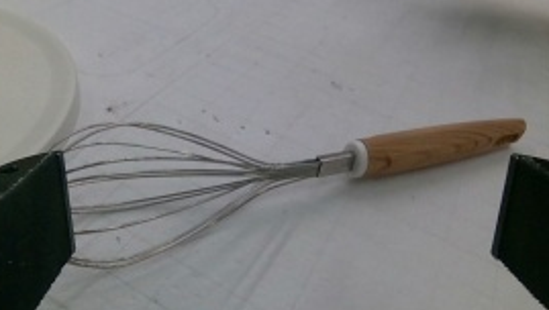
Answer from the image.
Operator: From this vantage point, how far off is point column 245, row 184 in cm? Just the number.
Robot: 21.6
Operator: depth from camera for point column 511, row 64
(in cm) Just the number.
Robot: 37.7
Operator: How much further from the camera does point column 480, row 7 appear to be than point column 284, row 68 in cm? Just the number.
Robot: 15.8
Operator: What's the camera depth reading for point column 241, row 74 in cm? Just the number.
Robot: 29.2
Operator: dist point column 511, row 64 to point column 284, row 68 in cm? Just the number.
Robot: 19.9
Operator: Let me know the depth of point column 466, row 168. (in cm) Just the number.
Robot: 26.1
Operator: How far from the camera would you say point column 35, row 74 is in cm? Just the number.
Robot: 23.5
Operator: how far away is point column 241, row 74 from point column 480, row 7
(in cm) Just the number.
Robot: 30.6
